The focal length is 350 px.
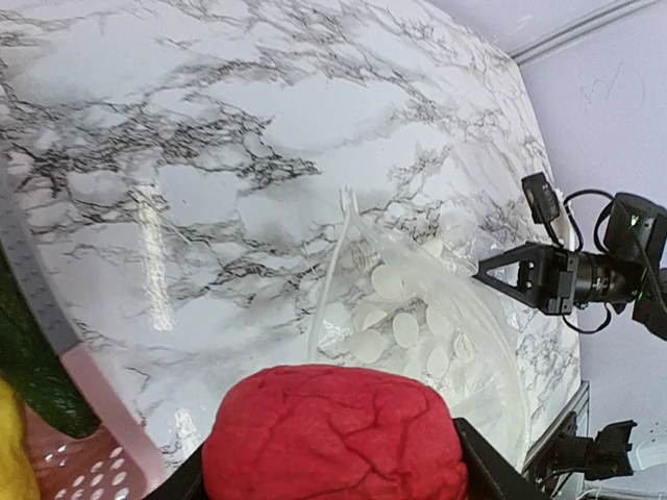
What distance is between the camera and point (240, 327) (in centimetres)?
21.7

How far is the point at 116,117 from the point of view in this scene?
0.607 feet

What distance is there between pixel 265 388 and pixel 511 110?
2.041ft

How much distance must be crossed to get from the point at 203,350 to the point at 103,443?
3.37 inches

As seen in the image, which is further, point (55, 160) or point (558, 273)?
point (558, 273)

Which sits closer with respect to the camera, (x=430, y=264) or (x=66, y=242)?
(x=66, y=242)

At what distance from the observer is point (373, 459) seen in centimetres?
6.2

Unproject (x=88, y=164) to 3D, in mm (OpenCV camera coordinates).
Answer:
(-155, -57, 172)

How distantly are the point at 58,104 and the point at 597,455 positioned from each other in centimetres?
72.8

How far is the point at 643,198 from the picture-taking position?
28.3 cm

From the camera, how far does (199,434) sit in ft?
0.615

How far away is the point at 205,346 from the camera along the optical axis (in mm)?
201

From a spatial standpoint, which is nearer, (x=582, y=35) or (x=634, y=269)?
(x=634, y=269)

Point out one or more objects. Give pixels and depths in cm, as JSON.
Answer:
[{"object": "red toy fruit", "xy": [334, 438], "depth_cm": 6.5}]

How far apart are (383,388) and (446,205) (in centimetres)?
31.4

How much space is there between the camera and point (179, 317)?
0.641ft

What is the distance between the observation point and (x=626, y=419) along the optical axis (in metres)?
0.514

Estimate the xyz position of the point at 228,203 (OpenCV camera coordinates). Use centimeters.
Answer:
(-7.4, -3.6, 22.5)
